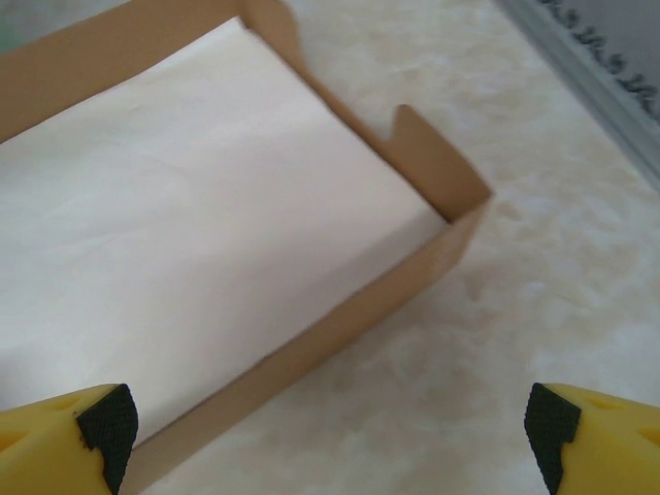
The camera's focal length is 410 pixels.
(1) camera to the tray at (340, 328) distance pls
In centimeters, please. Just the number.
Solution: 15.9
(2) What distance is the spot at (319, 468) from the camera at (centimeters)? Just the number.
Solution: 16.1
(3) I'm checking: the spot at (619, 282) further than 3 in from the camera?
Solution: yes
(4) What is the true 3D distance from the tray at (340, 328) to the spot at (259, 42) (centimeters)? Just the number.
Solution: 19.0
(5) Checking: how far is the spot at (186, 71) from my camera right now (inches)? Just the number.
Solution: 9.5
